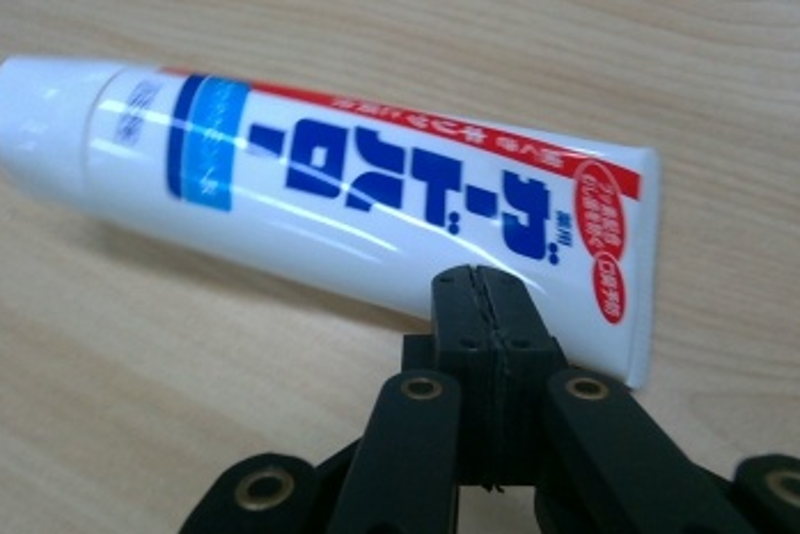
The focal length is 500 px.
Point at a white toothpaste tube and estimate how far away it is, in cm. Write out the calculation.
Pixel: (351, 193)
Opposite edges: (0, 66), (652, 271)
Apparent span = sqrt((652 - 0)**2 + (271 - 66)**2) = 683 px
True span ~ 16.7 cm
Distance = focal length * true span / apparent span = 500 * 16.7 / 683 = 12.2 cm
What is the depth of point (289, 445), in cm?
11.5
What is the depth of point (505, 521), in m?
0.10
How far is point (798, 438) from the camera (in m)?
0.11
